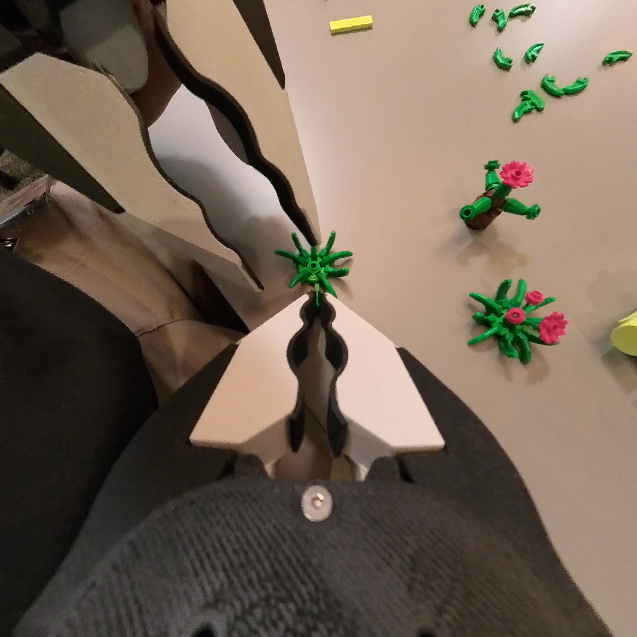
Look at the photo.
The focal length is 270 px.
Hey, which is nearer the camera, the spot at (202, 303) or the spot at (372, 120)?
=> Out of the spot at (202, 303) and the spot at (372, 120), closest to the camera is the spot at (372, 120).
So which is further, the yellow bar at (351, 24) or the spot at (173, 186)?
=> From the camera's viewpoint, the farther of the yellow bar at (351, 24) and the spot at (173, 186) is the yellow bar at (351, 24).
the spot at (468, 21) further than 8 cm from cam
True or false?
=> True.
how far between the yellow bar at (351, 24) and the spot at (373, 391)
I need it in centimetres.
=> A string stretched from the yellow bar at (351, 24) to the spot at (373, 391) would measure 27.4 cm.
How far back from the lens is the spot at (251, 152)? I need it in centimetres.
=> The range from the camera to the spot at (251, 152) is 11.1 cm.
Depth estimate for the spot at (1, 44), please. I need it in centimetres.
=> The distance from the camera to the spot at (1, 44) is 7.1 cm.
